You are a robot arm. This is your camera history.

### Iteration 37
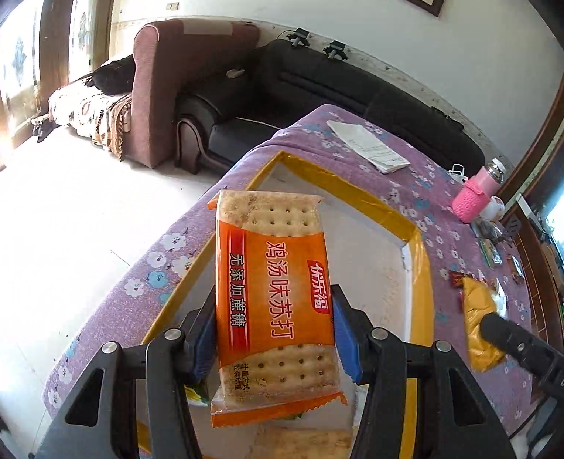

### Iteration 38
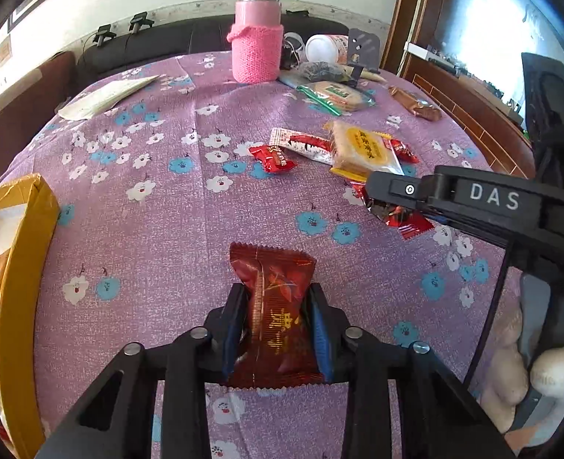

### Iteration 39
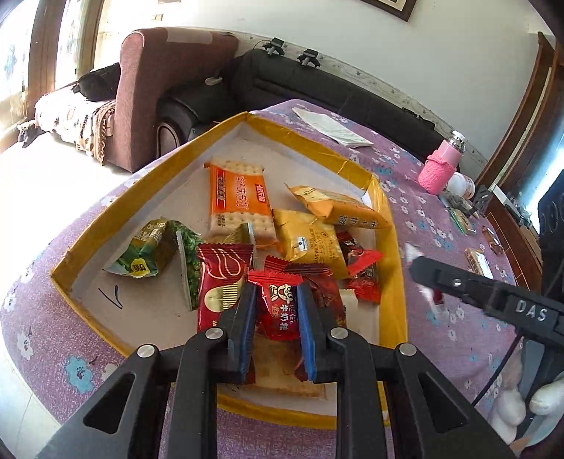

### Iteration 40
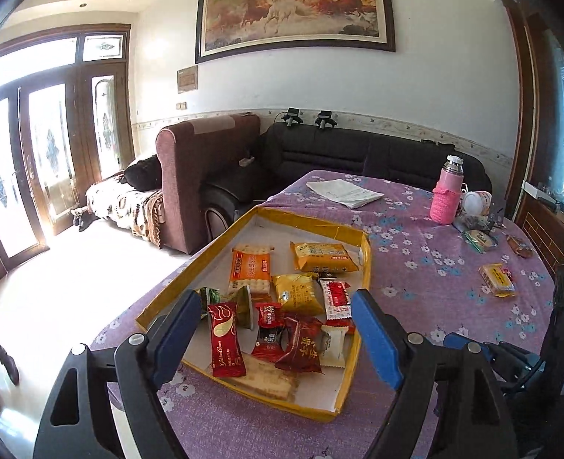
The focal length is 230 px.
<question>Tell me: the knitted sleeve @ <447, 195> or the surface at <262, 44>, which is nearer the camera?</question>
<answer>knitted sleeve @ <447, 195></answer>
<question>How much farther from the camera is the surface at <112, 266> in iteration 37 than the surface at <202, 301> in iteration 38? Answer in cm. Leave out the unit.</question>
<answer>71.0</answer>
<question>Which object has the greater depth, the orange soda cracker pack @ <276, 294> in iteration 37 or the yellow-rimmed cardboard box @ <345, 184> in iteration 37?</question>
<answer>yellow-rimmed cardboard box</answer>
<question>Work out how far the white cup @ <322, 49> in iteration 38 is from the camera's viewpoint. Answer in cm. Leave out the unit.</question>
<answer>35.5</answer>
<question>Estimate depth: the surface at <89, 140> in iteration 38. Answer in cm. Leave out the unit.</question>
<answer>19.1</answer>
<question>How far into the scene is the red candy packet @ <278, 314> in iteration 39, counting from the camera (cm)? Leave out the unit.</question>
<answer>11.0</answer>
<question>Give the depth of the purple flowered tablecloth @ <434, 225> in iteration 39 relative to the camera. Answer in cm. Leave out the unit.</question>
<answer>38.6</answer>
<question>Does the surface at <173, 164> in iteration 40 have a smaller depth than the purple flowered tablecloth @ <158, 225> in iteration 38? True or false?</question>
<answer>false</answer>
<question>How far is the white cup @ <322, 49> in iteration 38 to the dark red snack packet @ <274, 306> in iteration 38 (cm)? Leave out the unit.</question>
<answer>48.6</answer>
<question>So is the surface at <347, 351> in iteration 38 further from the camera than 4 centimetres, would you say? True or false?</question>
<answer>true</answer>
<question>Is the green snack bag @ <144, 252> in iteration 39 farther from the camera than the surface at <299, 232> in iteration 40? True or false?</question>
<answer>false</answer>
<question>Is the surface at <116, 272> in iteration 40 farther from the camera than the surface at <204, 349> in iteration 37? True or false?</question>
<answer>true</answer>
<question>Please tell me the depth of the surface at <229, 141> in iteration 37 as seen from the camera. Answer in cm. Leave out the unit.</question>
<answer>106.3</answer>
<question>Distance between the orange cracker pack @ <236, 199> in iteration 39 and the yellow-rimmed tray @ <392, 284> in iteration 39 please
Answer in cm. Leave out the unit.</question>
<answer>16.2</answer>
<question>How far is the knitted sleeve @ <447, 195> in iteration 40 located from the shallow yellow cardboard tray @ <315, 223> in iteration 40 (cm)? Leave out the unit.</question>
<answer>38.0</answer>
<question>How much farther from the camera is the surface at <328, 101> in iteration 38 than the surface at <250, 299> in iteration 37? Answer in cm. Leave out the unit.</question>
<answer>17.7</answer>
